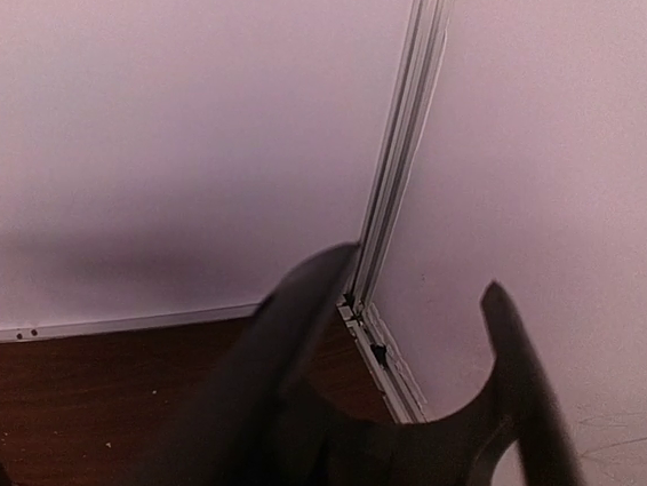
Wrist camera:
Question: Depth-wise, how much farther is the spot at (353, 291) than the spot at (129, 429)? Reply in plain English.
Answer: My estimate is 23.2 cm.

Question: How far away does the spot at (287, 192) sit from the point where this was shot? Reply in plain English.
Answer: It's 46.2 cm away.

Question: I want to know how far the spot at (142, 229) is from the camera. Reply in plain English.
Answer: Close to 42.2 cm.

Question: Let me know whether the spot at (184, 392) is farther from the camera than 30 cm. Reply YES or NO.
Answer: YES

